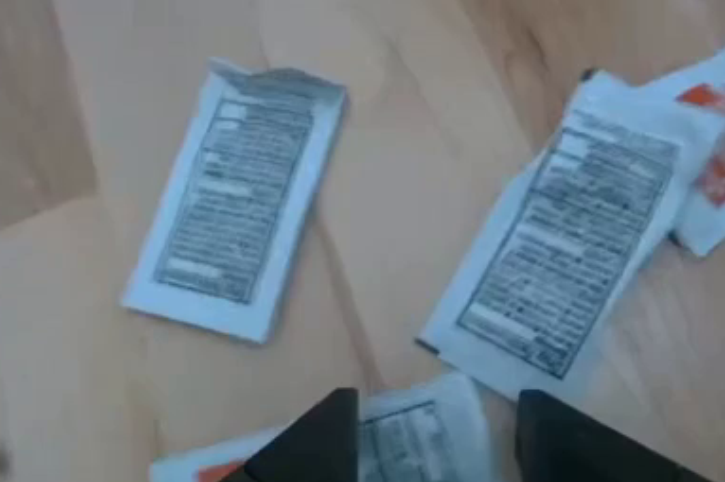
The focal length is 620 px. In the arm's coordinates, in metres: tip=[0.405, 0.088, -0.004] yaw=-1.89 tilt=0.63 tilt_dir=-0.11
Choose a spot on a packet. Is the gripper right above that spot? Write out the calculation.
Packet: pixel (419, 477)
Going straight down, the gripper lands at: (444, 414)
Offset right in the picture ~ -0.005 m
Offset up in the picture ~ -0.011 m
Picture right, in the arm's axes = (cos(yaw), sin(yaw)) = (cos(-1.89), sin(-1.89)) = (-0.314, -0.949)
Picture up, in the arm's axes = (-sin(yaw), cos(yaw)) = (0.949, -0.314)
Move = offset right * picture right + offset up * picture up = -0.005 * (-0.314, -0.949) + (-0.011) * (0.949, -0.314) = (-0.009, 0.008) m
Target = tip + move = (0.405, 0.088) + (-0.009, 0.008) = (0.396, 0.096) m
Distance to move = sqrt((-0.009)**2 + 0.008**2) = 0.012 m
Lined up (within 0.02 m)? 0.012 < 0.02, so yes
